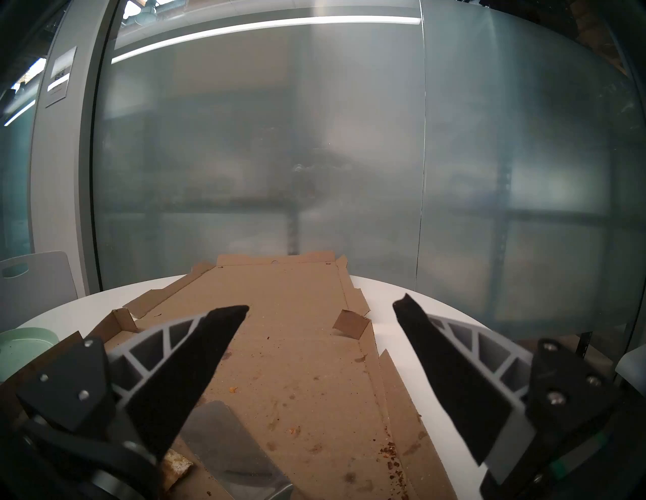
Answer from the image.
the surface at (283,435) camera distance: 8.4 inches.
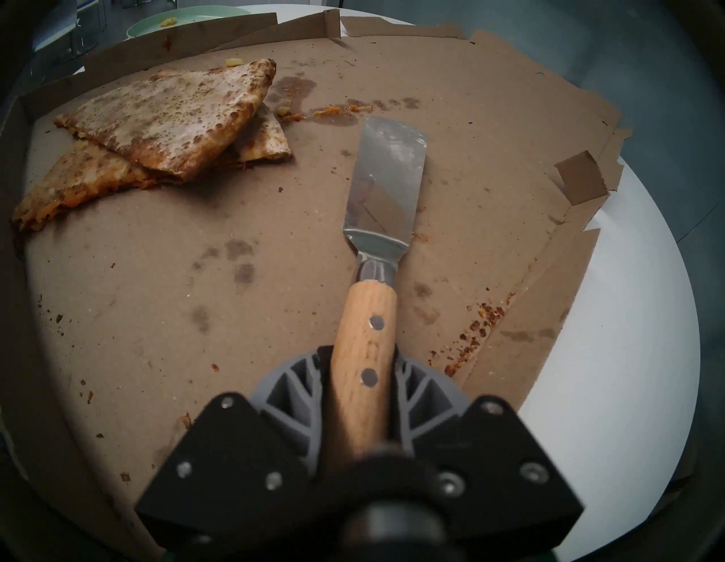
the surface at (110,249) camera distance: 5.2 inches.
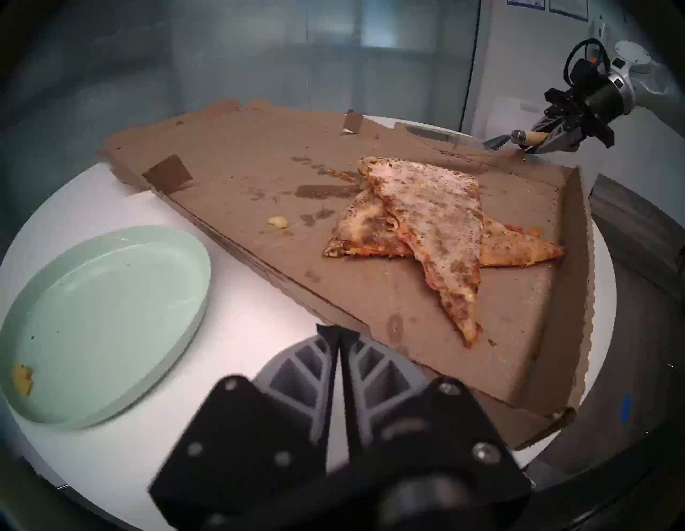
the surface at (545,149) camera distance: 13.2 inches.
